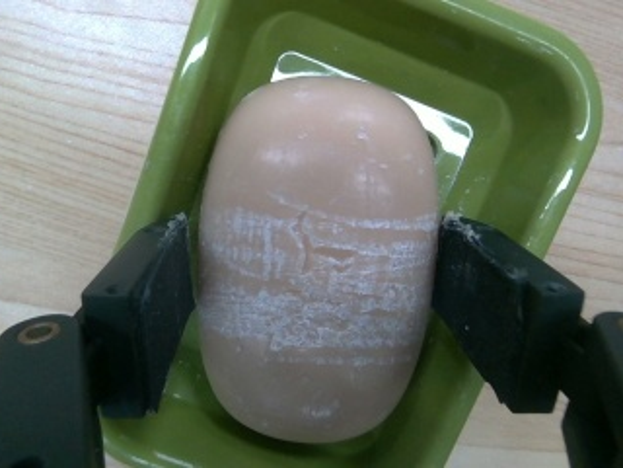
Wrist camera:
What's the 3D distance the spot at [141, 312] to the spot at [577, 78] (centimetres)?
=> 9.9 cm
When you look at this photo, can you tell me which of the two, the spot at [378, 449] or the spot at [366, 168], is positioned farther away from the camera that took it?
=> The spot at [378, 449]
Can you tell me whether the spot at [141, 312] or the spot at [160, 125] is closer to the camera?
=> The spot at [141, 312]
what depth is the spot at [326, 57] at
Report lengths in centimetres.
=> 11.4 cm
